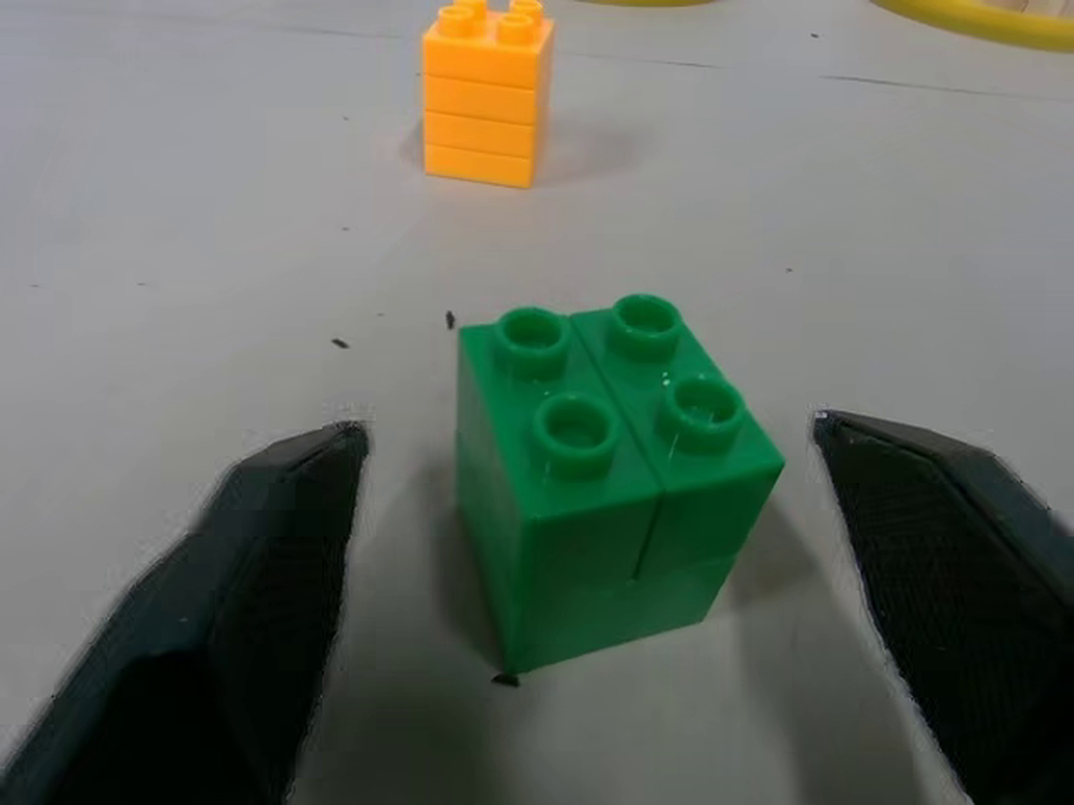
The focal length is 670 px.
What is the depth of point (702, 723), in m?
0.09
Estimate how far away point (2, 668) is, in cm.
9.0
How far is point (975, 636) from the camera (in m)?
0.07
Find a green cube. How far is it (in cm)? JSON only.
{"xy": [611, 477], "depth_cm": 8.1}
